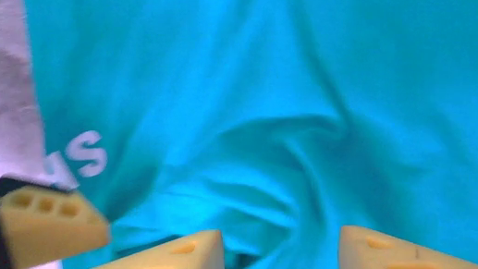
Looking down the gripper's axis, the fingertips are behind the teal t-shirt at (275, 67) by 143 millimetres.
